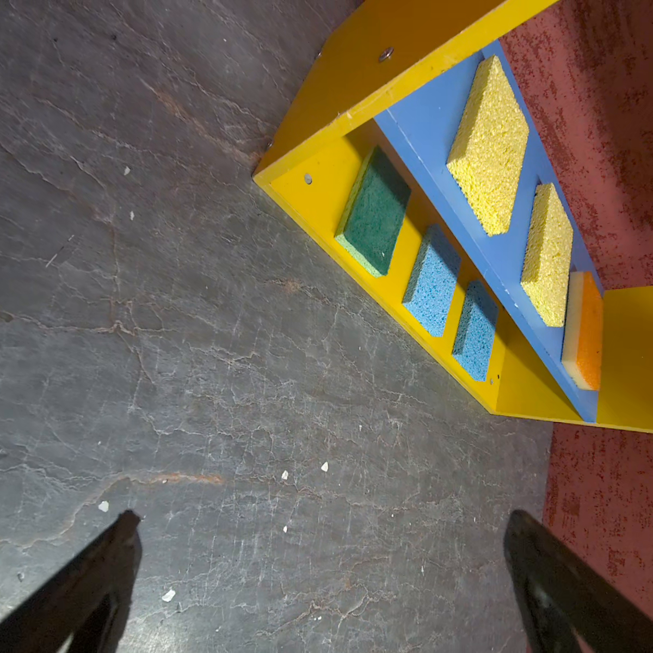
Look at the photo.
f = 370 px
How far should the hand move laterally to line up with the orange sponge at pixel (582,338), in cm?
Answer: Around 29.9 centimeters to the right.
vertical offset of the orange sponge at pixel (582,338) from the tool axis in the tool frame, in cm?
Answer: In the gripper's frame, the vertical correction needed to align with the orange sponge at pixel (582,338) is 11.2 centimeters down.
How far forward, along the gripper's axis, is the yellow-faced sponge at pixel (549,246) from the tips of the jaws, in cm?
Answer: The yellow-faced sponge at pixel (549,246) is 29.3 centimeters ahead.
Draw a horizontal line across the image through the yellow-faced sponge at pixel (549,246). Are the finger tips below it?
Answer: Yes.
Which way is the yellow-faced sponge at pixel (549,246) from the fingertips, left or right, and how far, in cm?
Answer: 22.9 centimeters to the right.
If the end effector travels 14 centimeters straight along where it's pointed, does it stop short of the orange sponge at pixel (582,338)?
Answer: yes
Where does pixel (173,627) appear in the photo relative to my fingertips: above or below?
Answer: In the photo, pixel (173,627) is below the fingertips.
